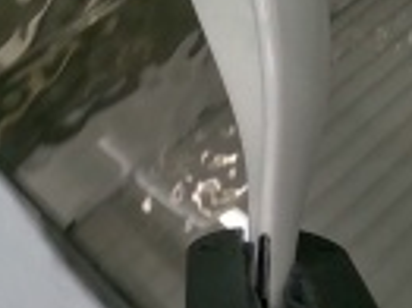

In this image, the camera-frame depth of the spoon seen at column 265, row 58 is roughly 9.8 cm.
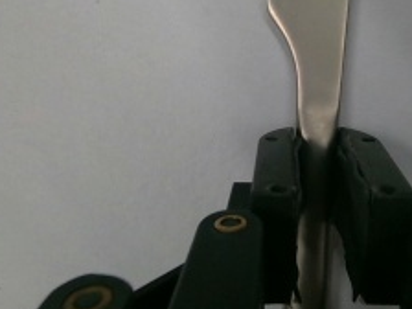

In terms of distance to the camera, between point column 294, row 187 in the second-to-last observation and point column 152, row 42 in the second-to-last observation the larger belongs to point column 152, row 42 in the second-to-last observation.
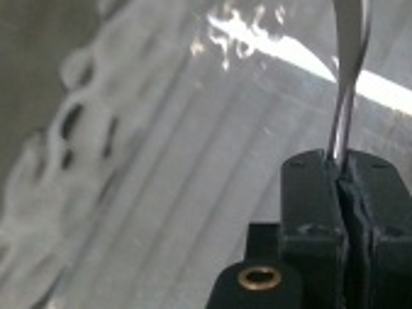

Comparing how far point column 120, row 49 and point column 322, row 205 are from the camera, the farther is point column 120, row 49.
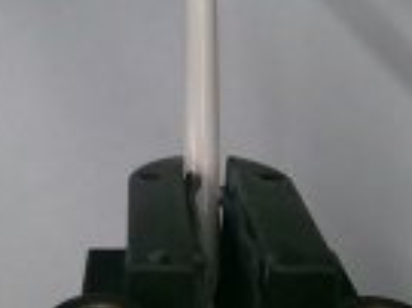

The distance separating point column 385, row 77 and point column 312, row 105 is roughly 2.1 cm.
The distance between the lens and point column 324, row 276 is 7.3 cm.
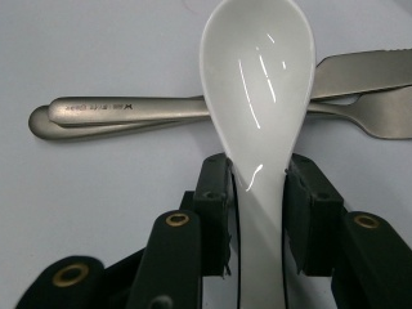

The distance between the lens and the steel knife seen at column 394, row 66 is 11.4 cm.
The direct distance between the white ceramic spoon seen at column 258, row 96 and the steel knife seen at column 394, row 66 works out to 6.8 cm.
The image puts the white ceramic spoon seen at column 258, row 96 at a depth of 9.6 cm.
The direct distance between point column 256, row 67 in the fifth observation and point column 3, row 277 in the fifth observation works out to 12.4 cm.
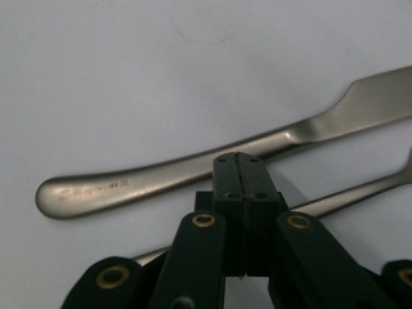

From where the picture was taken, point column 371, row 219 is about 10.2 cm away.
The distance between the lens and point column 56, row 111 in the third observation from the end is 18.7 cm.
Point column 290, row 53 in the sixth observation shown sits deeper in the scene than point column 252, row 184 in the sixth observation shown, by 4.6 cm.
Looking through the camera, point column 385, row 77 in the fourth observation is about 18.5 cm away.
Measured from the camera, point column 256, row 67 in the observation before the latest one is 9.8 cm away.
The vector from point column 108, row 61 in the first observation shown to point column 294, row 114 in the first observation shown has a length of 18.4 cm.
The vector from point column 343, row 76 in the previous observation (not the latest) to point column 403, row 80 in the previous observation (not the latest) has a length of 2.4 cm.
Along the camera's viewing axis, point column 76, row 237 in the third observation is 14.8 cm out.
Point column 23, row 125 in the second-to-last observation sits 14.0 cm from the camera.
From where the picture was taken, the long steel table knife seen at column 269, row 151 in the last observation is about 11.2 cm away.
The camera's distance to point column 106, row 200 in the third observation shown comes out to 15.0 cm.
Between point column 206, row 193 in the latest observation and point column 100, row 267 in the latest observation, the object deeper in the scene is point column 206, row 193 in the latest observation.
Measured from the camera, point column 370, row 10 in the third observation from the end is 19.3 cm away.
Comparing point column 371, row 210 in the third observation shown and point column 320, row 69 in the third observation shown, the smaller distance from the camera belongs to point column 371, row 210 in the third observation shown.
